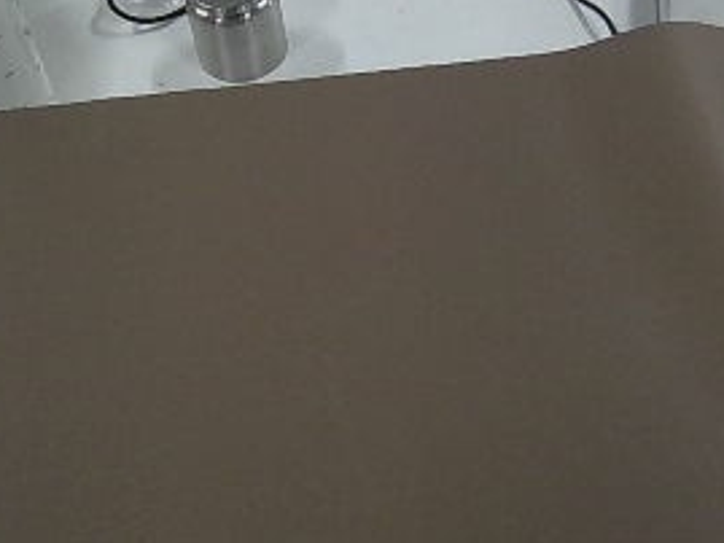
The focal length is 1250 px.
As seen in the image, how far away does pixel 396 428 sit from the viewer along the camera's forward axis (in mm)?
487

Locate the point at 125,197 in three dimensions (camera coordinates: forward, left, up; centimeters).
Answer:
(57.8, 10.9, 3.4)

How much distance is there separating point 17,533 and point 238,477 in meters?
0.083

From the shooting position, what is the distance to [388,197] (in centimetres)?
56.2

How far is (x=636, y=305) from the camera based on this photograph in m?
0.512

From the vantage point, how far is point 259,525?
467mm

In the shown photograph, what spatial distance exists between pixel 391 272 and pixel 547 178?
86 mm

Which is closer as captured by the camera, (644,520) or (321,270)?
(644,520)

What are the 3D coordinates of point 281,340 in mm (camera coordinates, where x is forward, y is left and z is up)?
(519, 33, -28)

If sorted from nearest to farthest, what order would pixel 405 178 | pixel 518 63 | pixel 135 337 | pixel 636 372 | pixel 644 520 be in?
pixel 644 520, pixel 636 372, pixel 135 337, pixel 405 178, pixel 518 63

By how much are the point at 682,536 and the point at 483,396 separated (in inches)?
3.60

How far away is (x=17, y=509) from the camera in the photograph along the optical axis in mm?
481

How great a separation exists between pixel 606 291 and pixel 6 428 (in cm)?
24.8

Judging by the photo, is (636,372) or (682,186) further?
(682,186)

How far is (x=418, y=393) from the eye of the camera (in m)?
0.495

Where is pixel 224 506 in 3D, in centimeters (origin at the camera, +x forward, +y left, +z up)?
(47.3, 5.1, -8.7)

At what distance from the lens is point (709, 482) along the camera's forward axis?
45.8 centimetres

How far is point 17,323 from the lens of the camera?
1.763ft

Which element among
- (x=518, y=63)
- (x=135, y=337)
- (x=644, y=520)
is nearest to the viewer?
(x=644, y=520)

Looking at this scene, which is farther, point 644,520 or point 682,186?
point 682,186

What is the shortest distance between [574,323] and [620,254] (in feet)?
0.139

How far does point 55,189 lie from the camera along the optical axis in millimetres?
586

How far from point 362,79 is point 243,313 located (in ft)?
0.489
